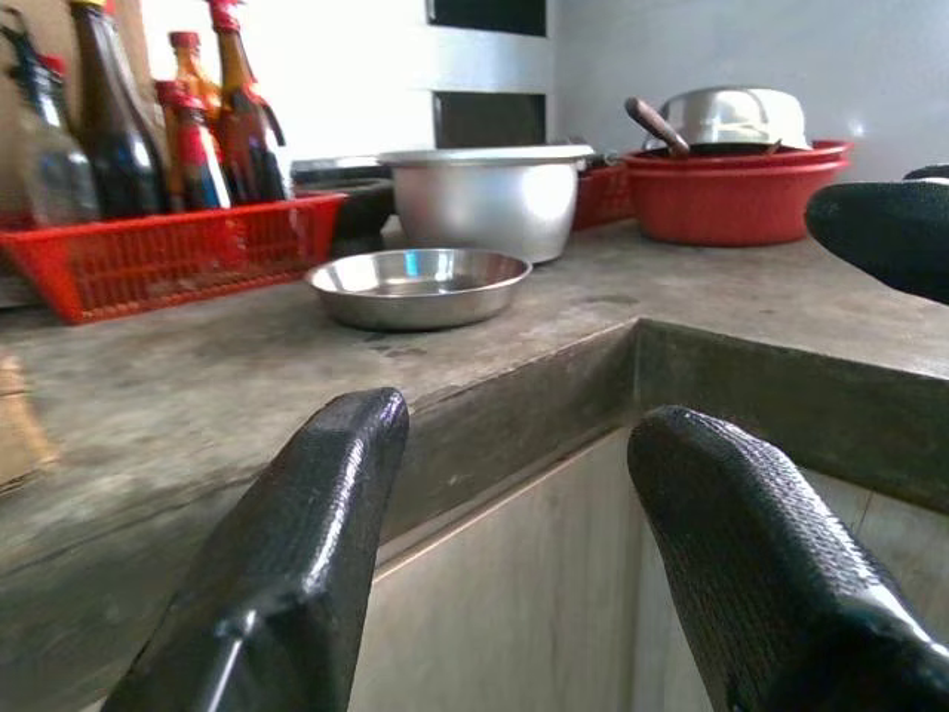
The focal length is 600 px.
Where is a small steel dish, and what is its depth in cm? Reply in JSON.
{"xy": [364, 303], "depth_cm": 44.2}
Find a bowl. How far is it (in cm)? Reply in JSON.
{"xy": [506, 200], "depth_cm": 60.8}
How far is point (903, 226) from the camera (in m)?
0.217
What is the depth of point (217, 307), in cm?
56.0
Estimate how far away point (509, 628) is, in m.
0.460
